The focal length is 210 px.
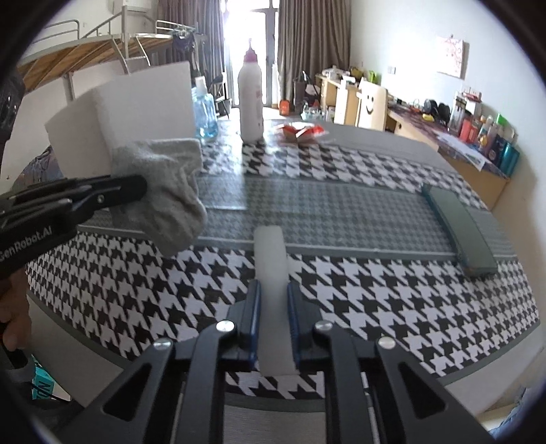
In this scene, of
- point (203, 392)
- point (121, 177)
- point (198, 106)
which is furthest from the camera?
point (198, 106)

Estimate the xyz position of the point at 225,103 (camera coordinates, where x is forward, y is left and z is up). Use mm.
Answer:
(2757, 759, 2018)

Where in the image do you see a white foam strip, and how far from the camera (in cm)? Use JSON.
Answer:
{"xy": [271, 266], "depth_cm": 13.6}

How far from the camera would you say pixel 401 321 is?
0.430 ft

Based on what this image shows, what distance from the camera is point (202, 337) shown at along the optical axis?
2.72 inches

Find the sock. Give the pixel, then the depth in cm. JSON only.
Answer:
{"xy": [167, 191], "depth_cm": 13.1}

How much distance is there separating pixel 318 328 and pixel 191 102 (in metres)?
0.33

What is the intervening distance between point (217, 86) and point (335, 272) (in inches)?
125.09

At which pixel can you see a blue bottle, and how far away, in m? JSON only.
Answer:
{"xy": [204, 113], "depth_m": 0.344}

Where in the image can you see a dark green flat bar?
(457, 229)

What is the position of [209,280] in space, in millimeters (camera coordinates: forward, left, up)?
(159, 51, -38)

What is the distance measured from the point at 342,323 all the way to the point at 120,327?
174mm

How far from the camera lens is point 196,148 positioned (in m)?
0.16

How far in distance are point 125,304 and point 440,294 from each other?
282mm

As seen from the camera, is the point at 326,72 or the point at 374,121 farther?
the point at 326,72

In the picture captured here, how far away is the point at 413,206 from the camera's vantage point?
0.750 ft

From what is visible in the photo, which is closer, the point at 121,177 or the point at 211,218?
the point at 121,177

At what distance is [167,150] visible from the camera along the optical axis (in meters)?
0.15

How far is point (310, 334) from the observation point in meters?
0.07

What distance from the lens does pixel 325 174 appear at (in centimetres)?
27.1

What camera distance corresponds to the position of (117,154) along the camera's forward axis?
0.11m
